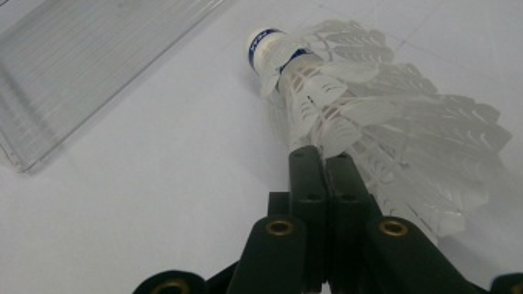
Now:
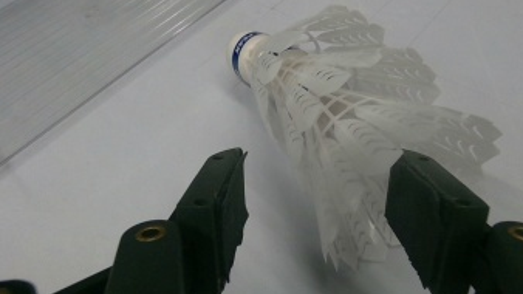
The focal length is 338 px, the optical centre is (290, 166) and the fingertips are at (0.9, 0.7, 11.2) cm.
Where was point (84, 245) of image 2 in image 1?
[125, 215]
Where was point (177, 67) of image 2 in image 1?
[199, 54]
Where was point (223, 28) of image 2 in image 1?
[241, 13]
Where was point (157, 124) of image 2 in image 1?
[182, 109]
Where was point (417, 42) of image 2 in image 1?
[420, 31]
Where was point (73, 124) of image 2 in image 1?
[112, 109]
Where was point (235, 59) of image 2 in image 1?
[251, 56]
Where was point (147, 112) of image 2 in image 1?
[174, 97]
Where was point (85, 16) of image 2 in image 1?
[118, 5]
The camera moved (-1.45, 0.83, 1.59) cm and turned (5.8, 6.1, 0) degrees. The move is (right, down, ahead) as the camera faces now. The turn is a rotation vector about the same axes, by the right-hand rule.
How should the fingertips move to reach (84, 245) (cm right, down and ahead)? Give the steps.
Match in image 1: (125, 215)
Lens distortion: small
Without the rotation = (125, 215) rotated by (-5.8, -6.1, 0) degrees = (74, 255)
Shift in x = 74 - 84 = -10 px
Pixels from centre = 74 - 290 = -216 px
Depth = (focal length × move right - pixels from centre × move ahead) / shift = (338 × (-1.45) - (-216) × 1.59) / (-10) = (-490.1 - (-343.44)) / (-10) = -146.66 / (-10) = 14.7 cm
Right of the camera ≈ -9.1 cm
Down from the camera ≈ 3.5 cm
From the fingertips = (right, down, depth) - fingertips = (-9.1, 3.5, 14.7) - (0.9, 0.7, 11.2) = (-10.0, 2.8, 3.5) cm
Between the fingers? no
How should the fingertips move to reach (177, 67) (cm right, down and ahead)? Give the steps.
Match in image 1: (199, 54)
Lens distortion: small
Without the rotation = (199, 54) rotated by (-5.8, -6.1, 0) degrees = (162, 88)
Shift in y = 88 - 67 = 21 px
Pixels from centre = 88 - 166 = -78 px
Depth = (focal length × move down - pixels from centre × move ahead) / shift = (338 × 0.83 - (-78) × 1.59) / 21 = (280.54 - (-124.02)) / 21 = 404.56 / 21 = 19.3 cm
Right of the camera = (x - centre x) × depth / focal length = (177 - 290) × 19.3 / 338 = -6.5 cm
Down from the camera = (y - centre y) × depth / focal length = (67 - 166) × 19.3 / 338 = -5.7 cm
From the fingertips = (right, down, depth) - fingertips = (-6.5, -5.7, 19.3) - (0.9, 0.7, 11.2) = (-7.4, -6.4, 8.1) cm
Between the fingers? no
